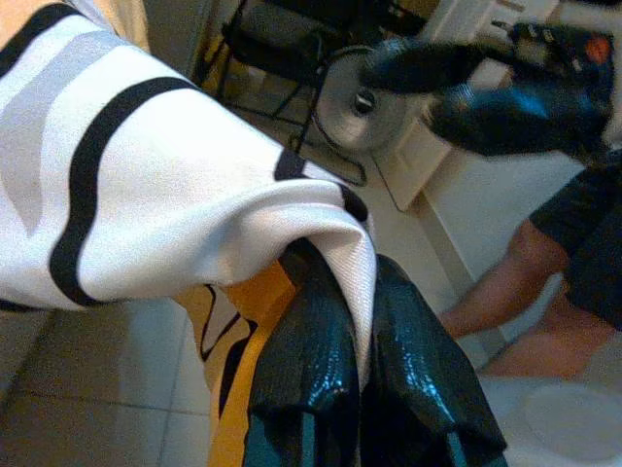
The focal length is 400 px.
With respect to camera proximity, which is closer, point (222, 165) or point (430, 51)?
point (222, 165)

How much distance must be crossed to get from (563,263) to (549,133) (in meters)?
0.818

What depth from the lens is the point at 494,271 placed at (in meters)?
0.949

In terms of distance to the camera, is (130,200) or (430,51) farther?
(430,51)

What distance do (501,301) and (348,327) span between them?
0.980 m

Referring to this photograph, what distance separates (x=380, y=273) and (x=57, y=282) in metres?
0.082

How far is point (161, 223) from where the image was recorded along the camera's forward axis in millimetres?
84

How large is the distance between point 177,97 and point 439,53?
0.538 feet

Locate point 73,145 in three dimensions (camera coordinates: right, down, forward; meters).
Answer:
(-0.061, -0.023, 0.100)

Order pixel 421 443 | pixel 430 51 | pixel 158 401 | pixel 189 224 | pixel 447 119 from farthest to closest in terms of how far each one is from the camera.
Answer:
pixel 158 401
pixel 430 51
pixel 447 119
pixel 189 224
pixel 421 443

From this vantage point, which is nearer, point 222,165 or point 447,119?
point 222,165

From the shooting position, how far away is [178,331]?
2.882 ft

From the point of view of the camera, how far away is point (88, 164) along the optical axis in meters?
0.096

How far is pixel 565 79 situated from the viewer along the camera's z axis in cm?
17.7

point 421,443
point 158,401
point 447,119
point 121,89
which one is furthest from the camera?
point 158,401

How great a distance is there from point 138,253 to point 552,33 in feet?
0.649

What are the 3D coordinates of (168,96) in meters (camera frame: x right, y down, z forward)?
(-0.035, -0.033, 0.095)

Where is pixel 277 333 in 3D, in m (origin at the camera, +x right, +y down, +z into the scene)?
(-0.006, 0.017, 0.067)

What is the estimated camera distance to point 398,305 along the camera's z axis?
0.069 meters

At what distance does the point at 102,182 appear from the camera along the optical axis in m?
0.094

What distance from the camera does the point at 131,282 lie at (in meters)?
0.087

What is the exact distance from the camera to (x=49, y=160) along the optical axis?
0.104m

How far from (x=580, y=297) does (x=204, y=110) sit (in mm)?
840
